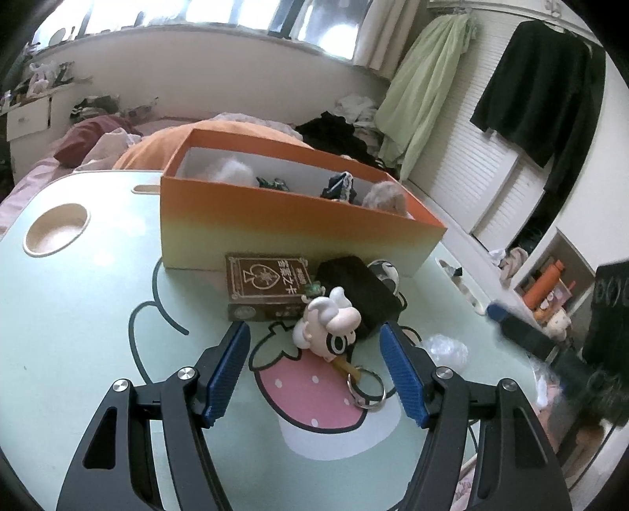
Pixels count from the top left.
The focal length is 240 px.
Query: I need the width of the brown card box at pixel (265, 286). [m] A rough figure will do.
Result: About 0.05 meters.
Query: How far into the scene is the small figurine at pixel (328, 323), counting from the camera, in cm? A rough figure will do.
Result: About 12 centimeters.
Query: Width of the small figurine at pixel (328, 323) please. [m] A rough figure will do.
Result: About 0.04 meters.
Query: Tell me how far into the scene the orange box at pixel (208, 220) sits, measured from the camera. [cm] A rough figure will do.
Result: About 13 centimeters.
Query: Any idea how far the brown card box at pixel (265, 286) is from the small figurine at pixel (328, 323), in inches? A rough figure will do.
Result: About 2 inches.
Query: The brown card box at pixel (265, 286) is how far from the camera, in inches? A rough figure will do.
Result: About 6 inches.
